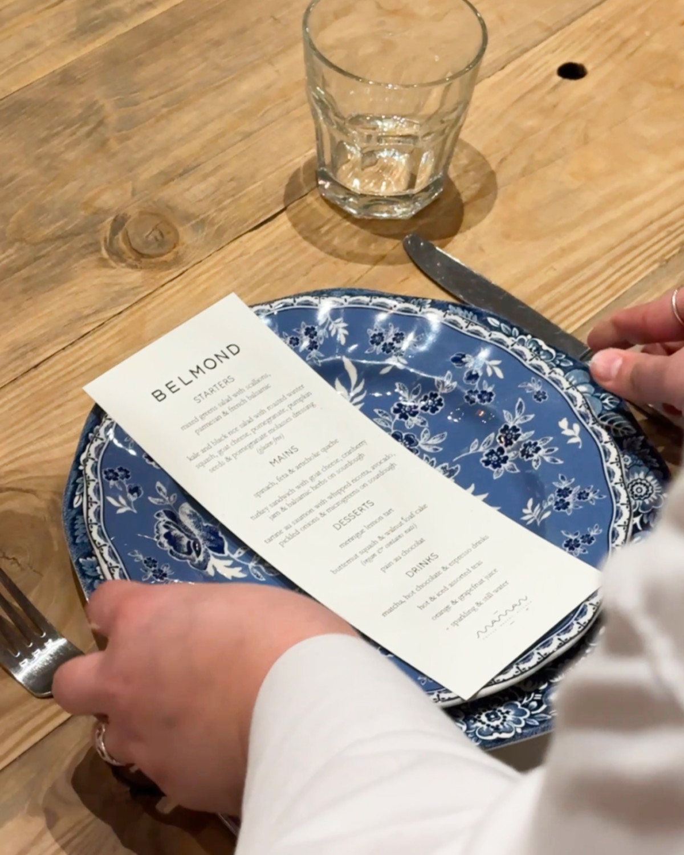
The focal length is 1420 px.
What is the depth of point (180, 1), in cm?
81.3
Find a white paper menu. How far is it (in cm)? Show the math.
Location: (342, 499)
Edge pixels: (137, 354), (534, 640)
Span in the image = sqrt((534 - 137)**2 + (640 - 354)**2) = 489 px
Real span ~ 21.4 cm
Depth = focal length * real span / span in the image = 1420 * 21.4 / 489 = 62.1 cm
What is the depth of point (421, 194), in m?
0.74
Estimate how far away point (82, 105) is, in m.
0.76
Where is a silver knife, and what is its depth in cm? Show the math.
Location: (489, 296)
Edge pixels: (403, 243), (590, 357)
Span in the image = sqrt((590 - 403)**2 + (357 - 243)**2) = 219 px
Real span ~ 10.7 cm
Depth = focal length * real span / span in the image = 1420 * 10.7 / 219 = 69.4 cm
